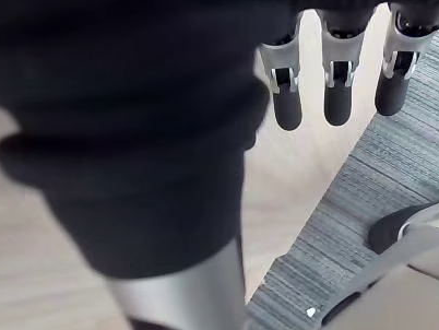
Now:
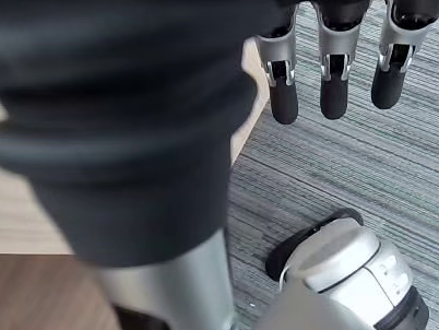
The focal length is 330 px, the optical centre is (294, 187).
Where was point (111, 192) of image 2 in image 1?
on the gripper
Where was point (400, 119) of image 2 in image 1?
out of view
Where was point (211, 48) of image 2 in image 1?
on the gripper
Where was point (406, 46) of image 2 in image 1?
on the gripper
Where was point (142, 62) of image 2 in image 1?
on the gripper
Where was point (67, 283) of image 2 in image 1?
hidden
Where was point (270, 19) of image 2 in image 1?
on the gripper
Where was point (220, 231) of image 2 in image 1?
on the gripper
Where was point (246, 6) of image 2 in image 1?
on the gripper
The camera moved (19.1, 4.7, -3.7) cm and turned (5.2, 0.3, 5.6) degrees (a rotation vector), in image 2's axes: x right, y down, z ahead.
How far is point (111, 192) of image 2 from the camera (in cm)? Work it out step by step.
Match in image 1: it moves with the camera, so can't triangulate
Depth ≈ 5.0 cm
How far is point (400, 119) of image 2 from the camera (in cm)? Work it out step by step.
Match in image 1: out of view, so can't triangulate
Depth ≈ 62.3 cm
